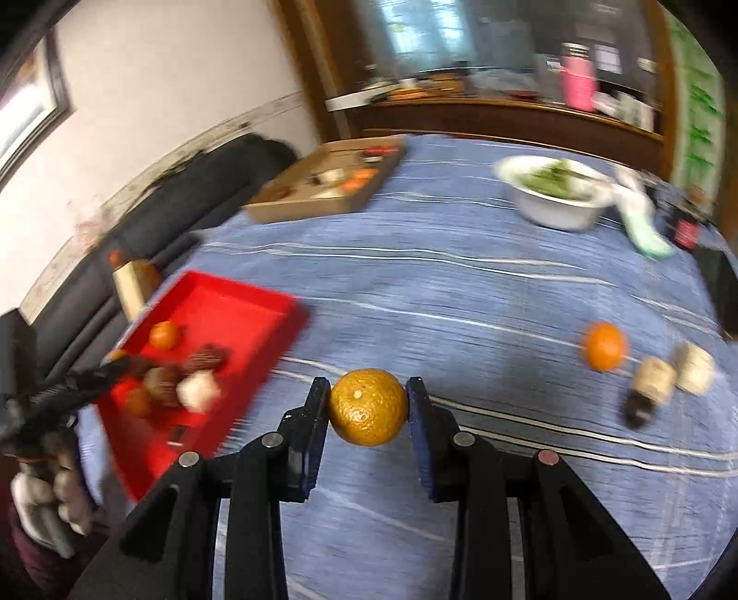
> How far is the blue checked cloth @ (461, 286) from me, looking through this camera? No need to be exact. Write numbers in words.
twenty-four centimetres
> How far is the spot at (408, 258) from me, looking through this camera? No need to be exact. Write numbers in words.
twenty-eight centimetres
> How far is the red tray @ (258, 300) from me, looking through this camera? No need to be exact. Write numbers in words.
twenty-seven centimetres
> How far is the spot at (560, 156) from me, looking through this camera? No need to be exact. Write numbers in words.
thirty-seven centimetres
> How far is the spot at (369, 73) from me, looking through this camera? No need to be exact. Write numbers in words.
ninety-four centimetres
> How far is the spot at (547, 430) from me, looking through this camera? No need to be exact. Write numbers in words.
fourteen centimetres
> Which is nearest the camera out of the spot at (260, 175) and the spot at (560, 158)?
the spot at (560, 158)
